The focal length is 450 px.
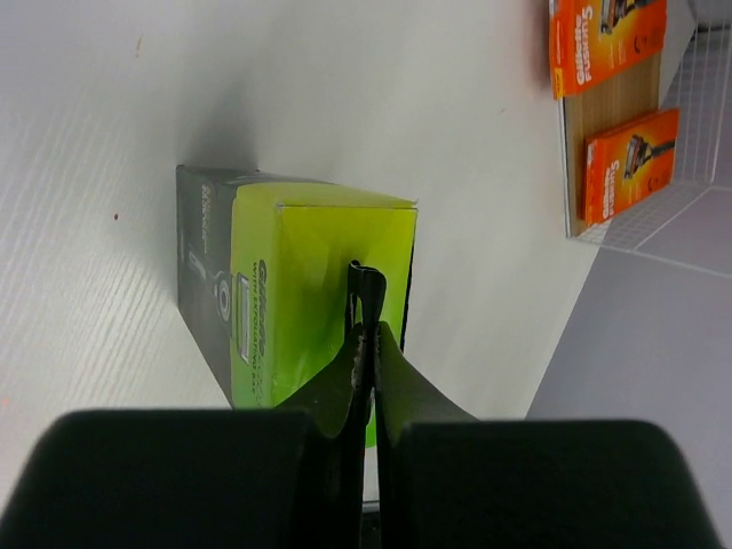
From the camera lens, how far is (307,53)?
30.4 cm

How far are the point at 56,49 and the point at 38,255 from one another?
11.0cm

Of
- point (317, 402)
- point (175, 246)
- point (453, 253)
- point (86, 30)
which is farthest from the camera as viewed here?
point (453, 253)

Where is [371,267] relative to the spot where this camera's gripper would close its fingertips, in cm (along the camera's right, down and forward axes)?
(0.1, -2.2, 0.4)

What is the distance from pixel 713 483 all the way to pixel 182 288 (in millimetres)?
609

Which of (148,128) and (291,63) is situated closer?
(148,128)

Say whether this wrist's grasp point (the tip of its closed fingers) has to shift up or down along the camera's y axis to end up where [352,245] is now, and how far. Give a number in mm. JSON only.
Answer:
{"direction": "up", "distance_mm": 29}

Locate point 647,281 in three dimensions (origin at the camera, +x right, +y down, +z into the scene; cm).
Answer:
(38.0, 0.8, 61.3)

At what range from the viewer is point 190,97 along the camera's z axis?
0.887ft

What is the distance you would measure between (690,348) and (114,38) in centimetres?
66.6

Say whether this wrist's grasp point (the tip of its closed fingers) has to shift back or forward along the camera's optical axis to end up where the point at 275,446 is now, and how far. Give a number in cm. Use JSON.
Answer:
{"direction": "back", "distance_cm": 11.7}

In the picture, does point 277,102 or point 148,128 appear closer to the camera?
point 148,128

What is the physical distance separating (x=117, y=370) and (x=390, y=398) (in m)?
0.269

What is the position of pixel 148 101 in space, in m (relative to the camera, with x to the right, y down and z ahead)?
(-0.130, -0.102, 0.258)

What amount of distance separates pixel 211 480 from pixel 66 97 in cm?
27.7

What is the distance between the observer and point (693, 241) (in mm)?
586

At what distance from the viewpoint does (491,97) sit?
41.5cm

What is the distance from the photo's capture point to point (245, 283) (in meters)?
0.163

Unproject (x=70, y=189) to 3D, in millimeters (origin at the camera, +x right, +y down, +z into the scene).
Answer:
(-169, -49, 248)

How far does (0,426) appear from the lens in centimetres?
26.0

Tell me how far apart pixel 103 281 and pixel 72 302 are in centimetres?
2.0

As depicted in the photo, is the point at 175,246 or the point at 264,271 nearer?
the point at 264,271

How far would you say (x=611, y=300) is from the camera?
0.640m

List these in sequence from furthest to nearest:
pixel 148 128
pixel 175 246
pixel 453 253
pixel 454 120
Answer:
1. pixel 453 253
2. pixel 454 120
3. pixel 175 246
4. pixel 148 128

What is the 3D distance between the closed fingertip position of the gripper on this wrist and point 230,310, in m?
0.066

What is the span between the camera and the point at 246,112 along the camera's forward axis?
0.292 m

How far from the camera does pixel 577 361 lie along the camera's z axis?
2.143 feet
